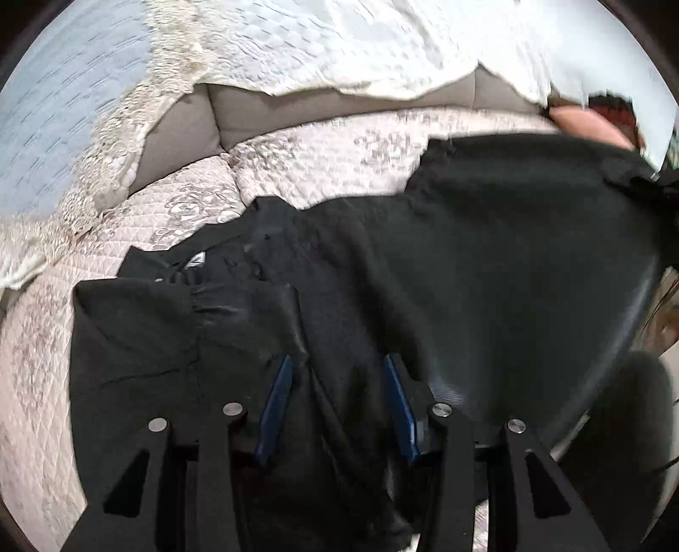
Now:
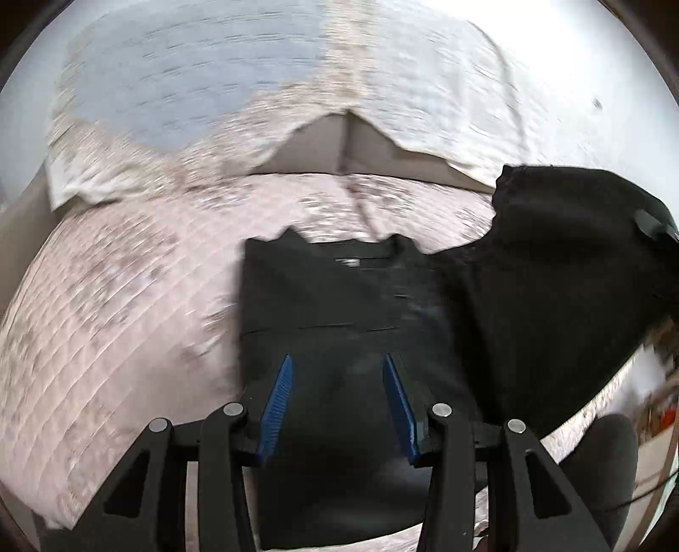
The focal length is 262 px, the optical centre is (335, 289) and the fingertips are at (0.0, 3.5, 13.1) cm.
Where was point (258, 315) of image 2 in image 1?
[80, 375]
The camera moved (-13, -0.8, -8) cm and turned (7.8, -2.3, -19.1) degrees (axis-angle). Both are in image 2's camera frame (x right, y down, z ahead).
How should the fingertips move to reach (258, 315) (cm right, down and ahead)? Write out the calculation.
Match in image 1: (80, 375)
Lens distortion: too large to triangulate
Depth ≈ 19.3 cm
Right of the camera ≈ -5.9 cm
Down from the camera ≈ 1.9 cm
From the fingertips = (right, down, depth) - fingertips = (-5.9, 1.9, 19.3) - (0.0, 3.5, 13.1) = (-5.9, -1.6, 6.2) cm
Is that point where the fingertips would close? no
